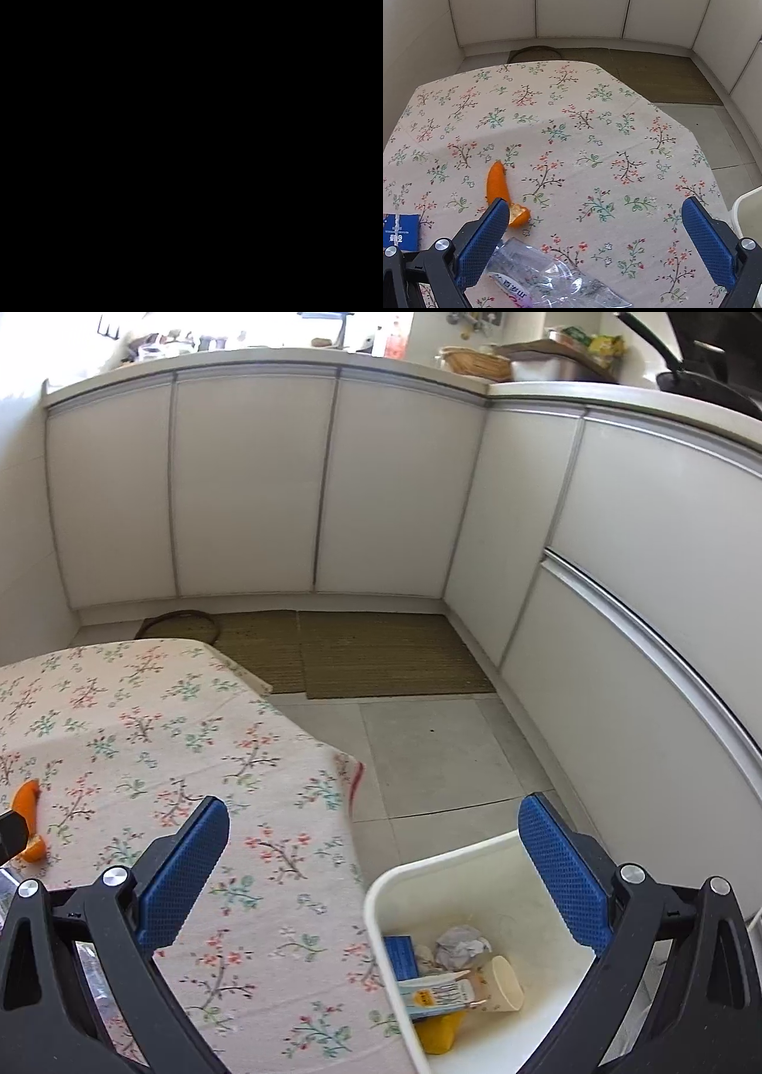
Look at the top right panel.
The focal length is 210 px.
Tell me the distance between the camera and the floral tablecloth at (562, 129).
0.330 m

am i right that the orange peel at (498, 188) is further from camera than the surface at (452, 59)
no

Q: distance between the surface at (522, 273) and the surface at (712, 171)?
0.650 m

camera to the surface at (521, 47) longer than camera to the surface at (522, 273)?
yes

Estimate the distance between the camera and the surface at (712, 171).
0.596 m

